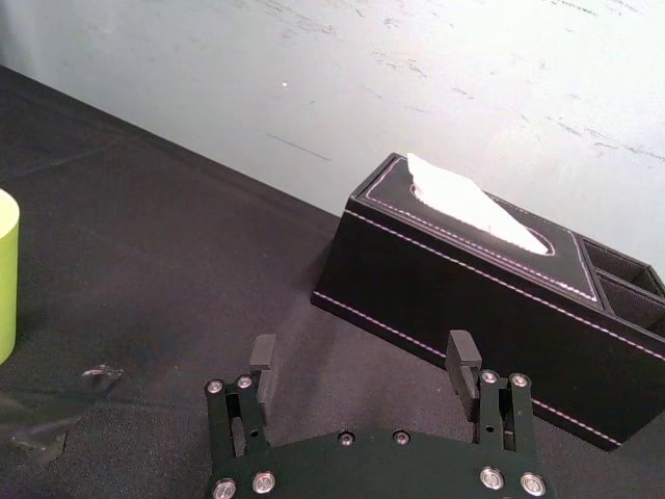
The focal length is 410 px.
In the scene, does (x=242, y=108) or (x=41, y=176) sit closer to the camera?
(x=41, y=176)

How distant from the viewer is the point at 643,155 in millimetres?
544

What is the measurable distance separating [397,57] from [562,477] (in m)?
0.543

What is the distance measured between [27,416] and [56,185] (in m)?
0.216

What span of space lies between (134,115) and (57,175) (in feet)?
1.674

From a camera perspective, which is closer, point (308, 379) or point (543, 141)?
point (308, 379)

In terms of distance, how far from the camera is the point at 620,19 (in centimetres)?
48.7

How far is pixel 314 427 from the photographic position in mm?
231

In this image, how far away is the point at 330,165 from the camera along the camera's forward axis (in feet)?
2.287

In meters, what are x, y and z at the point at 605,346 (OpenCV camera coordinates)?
(0.165, 0.056, 0.249)

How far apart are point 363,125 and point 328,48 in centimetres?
12.4

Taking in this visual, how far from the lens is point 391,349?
0.990ft

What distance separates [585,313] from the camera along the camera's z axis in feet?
0.801

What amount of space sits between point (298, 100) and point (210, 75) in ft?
0.549

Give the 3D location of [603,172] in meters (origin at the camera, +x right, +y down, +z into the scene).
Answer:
(0.374, -0.118, 0.569)

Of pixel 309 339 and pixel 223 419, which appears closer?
pixel 223 419

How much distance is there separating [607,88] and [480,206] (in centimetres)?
37.6

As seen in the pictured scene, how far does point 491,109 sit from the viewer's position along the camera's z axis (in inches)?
22.76

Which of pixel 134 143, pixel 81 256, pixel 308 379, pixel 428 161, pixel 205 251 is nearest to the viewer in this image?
pixel 308 379

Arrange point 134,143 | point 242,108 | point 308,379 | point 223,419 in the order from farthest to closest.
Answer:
1. point 242,108
2. point 134,143
3. point 308,379
4. point 223,419

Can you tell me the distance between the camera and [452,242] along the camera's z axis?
0.838ft

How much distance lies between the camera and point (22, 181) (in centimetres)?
32.7

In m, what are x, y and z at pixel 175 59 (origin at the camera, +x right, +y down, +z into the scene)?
(-0.281, -0.342, 0.707)
